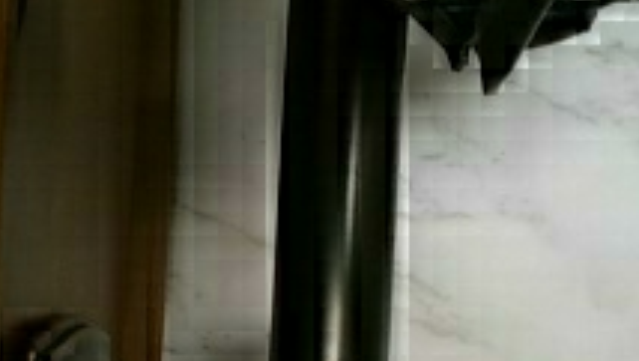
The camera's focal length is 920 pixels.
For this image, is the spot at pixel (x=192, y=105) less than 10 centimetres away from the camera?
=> nope
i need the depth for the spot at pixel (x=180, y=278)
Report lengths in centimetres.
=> 23.7 centimetres
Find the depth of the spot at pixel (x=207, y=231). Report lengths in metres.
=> 0.239 metres
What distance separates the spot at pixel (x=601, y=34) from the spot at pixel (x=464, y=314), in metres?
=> 0.081 metres
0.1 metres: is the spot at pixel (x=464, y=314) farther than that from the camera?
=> yep
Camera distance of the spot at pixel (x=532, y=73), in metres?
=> 0.242 metres
